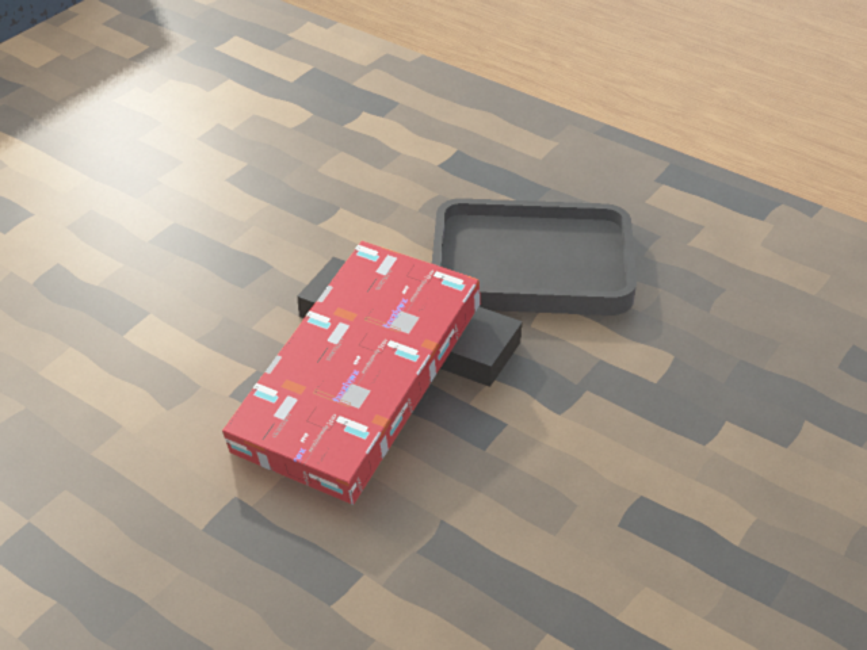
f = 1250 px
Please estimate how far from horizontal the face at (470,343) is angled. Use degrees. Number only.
0
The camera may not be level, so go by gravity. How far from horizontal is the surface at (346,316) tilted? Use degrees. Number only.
9
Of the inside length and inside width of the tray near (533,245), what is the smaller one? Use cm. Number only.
7.5
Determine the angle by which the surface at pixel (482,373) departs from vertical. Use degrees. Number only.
0
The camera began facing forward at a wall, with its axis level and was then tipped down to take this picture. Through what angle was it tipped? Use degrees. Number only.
43
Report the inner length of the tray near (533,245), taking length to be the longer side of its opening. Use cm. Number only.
10.5
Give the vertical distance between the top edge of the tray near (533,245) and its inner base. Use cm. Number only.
0.9
